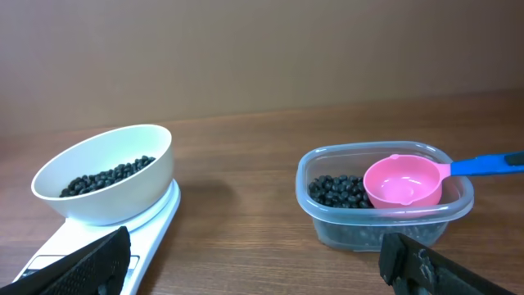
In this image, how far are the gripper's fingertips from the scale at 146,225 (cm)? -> 28.0 cm
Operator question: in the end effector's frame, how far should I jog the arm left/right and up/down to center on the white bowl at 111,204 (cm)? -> Left: 16.0 cm and down: 10.4 cm
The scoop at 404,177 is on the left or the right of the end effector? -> Right
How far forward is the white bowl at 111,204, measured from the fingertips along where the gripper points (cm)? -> 16.0 cm
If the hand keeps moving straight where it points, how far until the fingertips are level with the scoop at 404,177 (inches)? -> 7.3 in
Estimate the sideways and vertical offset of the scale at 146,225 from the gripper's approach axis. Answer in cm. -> Left: 14.2 cm and down: 15.4 cm
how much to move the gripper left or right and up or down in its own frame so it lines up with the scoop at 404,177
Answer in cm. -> Right: 16.2 cm and down: 8.3 cm
